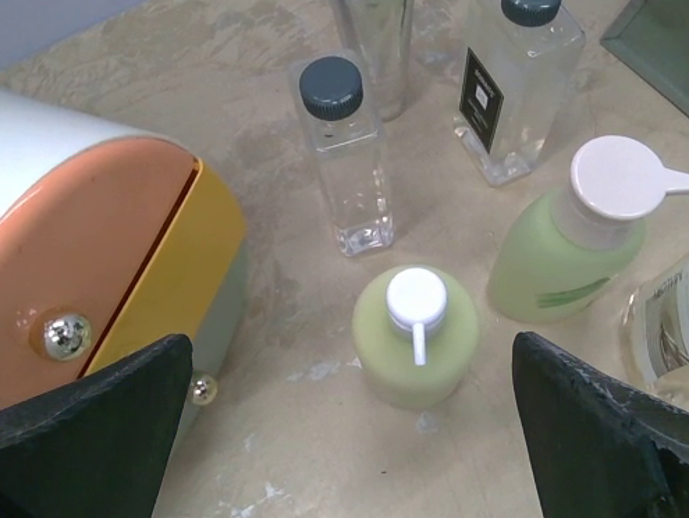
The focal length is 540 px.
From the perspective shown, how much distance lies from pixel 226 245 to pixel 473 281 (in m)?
0.204

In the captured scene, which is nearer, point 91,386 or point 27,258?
point 91,386

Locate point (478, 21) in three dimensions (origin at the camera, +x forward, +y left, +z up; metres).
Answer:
(0.350, -0.088, 0.157)

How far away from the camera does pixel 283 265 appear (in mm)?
462

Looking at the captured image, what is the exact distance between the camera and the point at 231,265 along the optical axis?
365 mm

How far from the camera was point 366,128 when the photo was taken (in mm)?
311

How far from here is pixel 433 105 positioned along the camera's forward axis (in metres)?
0.504

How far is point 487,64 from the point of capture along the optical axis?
0.362 meters

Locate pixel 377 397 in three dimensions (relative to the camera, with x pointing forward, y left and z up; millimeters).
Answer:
(413, -26, -106)

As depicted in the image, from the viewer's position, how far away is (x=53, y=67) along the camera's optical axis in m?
0.571

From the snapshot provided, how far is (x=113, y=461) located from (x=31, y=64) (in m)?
0.596

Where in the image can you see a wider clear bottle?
(515, 77)

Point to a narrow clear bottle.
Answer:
(340, 153)

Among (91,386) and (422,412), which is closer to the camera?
(91,386)

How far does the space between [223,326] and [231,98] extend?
0.249 m

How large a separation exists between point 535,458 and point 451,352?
0.176m

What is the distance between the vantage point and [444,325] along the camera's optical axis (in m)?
0.297

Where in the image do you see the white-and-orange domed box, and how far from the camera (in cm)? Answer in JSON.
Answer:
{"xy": [53, 251], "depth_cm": 22.6}

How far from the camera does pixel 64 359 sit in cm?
23.2

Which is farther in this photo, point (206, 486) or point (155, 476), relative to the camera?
point (206, 486)
